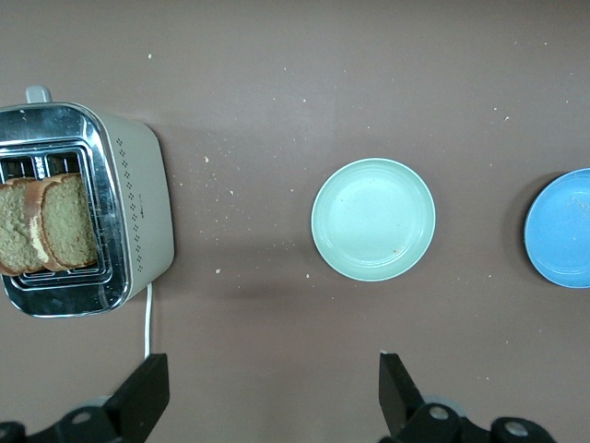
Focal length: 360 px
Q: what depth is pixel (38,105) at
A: 38.5 centimetres
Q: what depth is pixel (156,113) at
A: 56.2 centimetres
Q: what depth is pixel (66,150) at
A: 39.4 centimetres
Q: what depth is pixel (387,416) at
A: 13.3 centimetres
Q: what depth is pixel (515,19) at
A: 54.4 centimetres
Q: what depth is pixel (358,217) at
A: 58.5 centimetres
